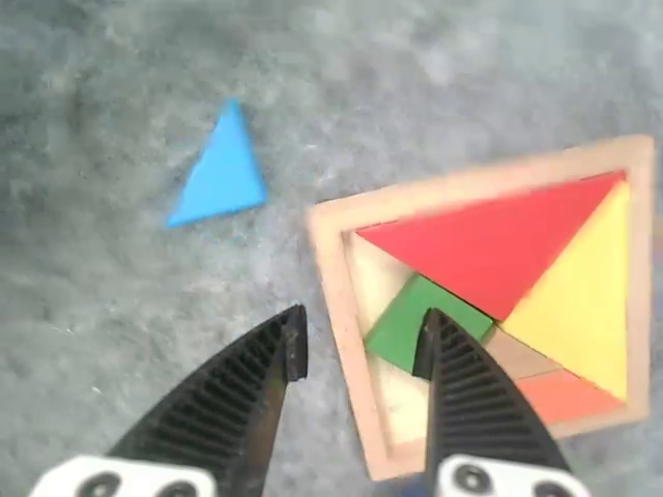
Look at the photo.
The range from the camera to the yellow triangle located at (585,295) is 0.18 m.
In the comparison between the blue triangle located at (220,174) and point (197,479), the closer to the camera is point (197,479).
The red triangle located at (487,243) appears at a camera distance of 0.17 m.
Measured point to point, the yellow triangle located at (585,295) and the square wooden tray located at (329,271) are 0.10 m apart.
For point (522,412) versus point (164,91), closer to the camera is point (522,412).
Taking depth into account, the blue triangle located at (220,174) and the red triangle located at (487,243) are 0.10 m apart.
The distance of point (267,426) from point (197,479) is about 0.03 m.
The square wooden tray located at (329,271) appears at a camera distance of 0.18 m.
